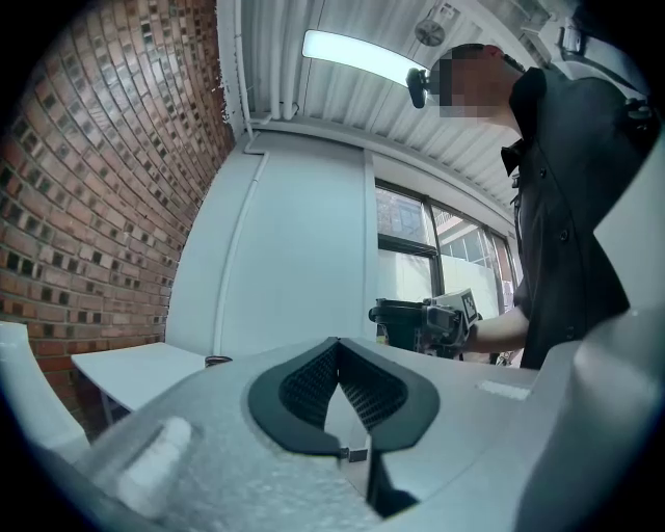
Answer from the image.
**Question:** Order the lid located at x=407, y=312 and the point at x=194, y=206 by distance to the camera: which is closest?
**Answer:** lid located at x=407, y=312

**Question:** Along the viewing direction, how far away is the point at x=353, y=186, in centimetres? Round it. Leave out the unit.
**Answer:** 128

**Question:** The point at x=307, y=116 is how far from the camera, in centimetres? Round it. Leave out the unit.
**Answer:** 129

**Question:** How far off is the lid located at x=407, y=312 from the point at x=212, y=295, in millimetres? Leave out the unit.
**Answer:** 1049

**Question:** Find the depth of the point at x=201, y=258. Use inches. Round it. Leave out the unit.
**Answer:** 33

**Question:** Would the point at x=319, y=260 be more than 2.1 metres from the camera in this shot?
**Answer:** No

